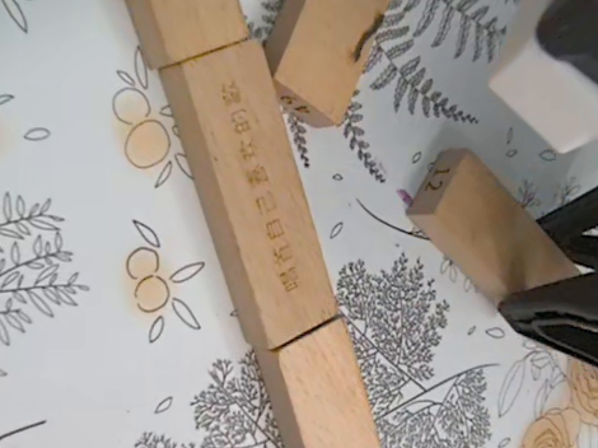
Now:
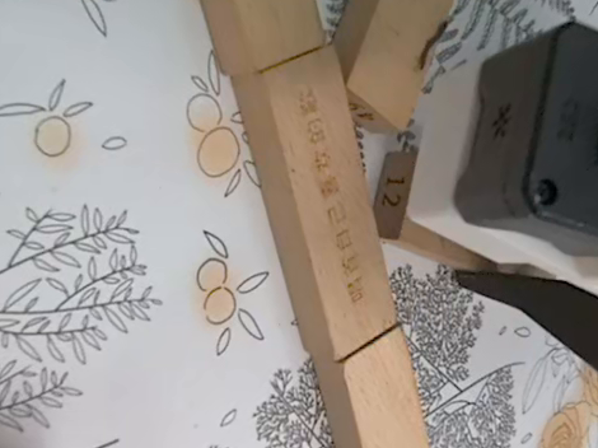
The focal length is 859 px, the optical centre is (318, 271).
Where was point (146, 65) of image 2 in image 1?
[70, 60]
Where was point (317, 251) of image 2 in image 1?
[245, 239]
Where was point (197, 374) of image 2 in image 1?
[128, 360]
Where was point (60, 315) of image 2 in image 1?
out of view
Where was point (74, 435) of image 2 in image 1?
out of view
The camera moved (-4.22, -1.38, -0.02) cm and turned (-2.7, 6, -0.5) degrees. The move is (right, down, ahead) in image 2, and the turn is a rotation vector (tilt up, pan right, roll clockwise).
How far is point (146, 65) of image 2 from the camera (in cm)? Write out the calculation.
Same point in image 1: (70, 60)
Lens distortion: small, but non-square pixels can throw off triangulation
Depth by eye: about 20.3 cm
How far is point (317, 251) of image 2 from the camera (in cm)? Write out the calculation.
Same point in image 1: (245, 239)
Lens distortion: small
Corrected for the turn = (245, 239) rotated by (2.7, -6, 0.5) degrees = (153, 197)
Parallax in x = 153 - 317 = -164 px
Pixels from centre = 153 - 318 = -165 px
Depth = (focal length * move right - pixels from centre * move ahead) / parallax = (859 * (-4.22) - (-165) * (-0.02)) / (-164) = (-3624.98 - 3.3) / (-164) = -3628.28 / (-164) = 22.1 cm
